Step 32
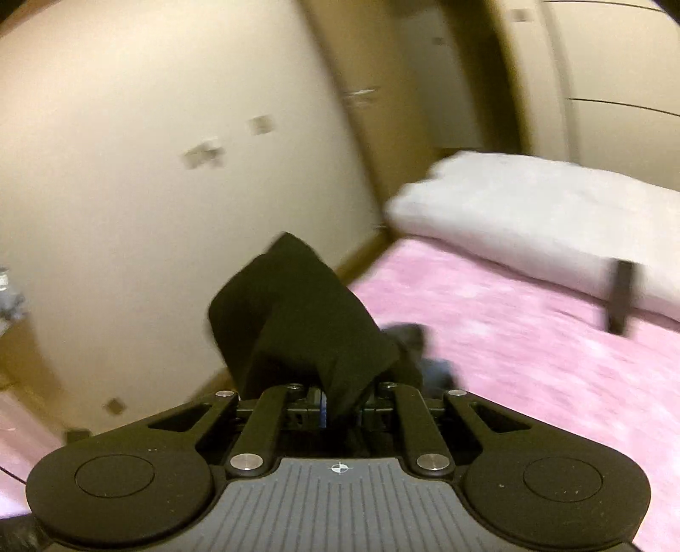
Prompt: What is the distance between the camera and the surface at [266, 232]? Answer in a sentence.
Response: The camera is 1.732 m from the surface at [266, 232].

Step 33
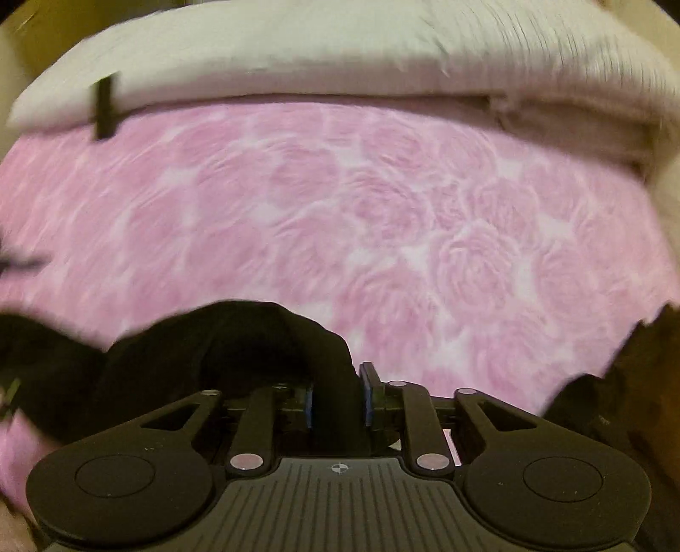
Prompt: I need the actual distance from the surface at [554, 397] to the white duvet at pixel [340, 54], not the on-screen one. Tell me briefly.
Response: About 0.565 m, straight-line.

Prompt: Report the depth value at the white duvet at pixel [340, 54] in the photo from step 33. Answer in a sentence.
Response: It's about 0.411 m away.

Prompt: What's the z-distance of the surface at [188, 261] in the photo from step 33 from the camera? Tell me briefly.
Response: Roughly 0.353 m from the viewpoint.

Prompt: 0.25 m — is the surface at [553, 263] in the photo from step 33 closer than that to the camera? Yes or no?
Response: No.

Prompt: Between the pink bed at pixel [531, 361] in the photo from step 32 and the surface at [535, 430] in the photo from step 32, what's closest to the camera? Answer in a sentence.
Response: It's the surface at [535, 430] in the photo from step 32.

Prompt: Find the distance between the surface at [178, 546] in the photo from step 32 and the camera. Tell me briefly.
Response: 0.033 m or so.

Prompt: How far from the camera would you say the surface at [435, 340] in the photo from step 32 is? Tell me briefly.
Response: Roughly 0.574 m.

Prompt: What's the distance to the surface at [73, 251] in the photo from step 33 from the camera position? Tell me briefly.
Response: About 0.366 m from the camera.

